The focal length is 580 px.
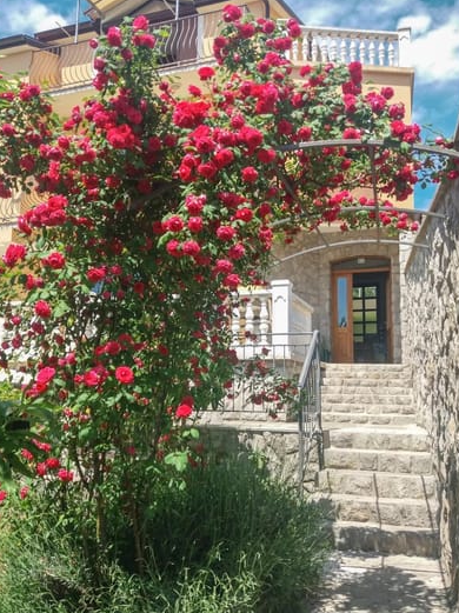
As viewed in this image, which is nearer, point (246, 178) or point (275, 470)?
point (246, 178)

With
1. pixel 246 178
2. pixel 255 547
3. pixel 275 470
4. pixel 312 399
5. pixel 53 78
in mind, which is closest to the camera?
pixel 246 178

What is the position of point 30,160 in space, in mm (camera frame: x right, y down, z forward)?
(-1173, -858, 3404)

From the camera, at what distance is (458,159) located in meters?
3.05

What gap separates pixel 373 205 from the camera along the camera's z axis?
4666 mm

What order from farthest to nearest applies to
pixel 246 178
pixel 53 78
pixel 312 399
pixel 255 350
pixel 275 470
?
pixel 53 78
pixel 255 350
pixel 312 399
pixel 275 470
pixel 246 178

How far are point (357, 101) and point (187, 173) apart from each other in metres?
1.20

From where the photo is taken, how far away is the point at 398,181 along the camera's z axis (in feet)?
12.7

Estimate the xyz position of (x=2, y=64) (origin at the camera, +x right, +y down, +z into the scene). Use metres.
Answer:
(-6.30, -6.74, 16.13)

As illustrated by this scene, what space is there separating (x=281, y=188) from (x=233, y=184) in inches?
46.1

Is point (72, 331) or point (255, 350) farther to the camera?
point (255, 350)

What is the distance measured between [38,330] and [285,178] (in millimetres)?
1905

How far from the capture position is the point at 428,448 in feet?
19.2

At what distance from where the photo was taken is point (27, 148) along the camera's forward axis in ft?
11.5

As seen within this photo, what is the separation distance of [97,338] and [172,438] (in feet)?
2.38

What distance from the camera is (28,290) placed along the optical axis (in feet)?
10.4

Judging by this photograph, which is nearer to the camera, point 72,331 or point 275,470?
point 72,331

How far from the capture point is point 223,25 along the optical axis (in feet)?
12.7

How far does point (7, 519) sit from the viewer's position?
12.0 feet

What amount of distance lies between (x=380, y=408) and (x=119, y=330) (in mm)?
5466

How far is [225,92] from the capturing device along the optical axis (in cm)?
340

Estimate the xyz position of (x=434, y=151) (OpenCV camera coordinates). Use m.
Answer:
(1.02, -0.77, 2.89)

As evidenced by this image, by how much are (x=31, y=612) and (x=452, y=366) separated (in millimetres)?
2946
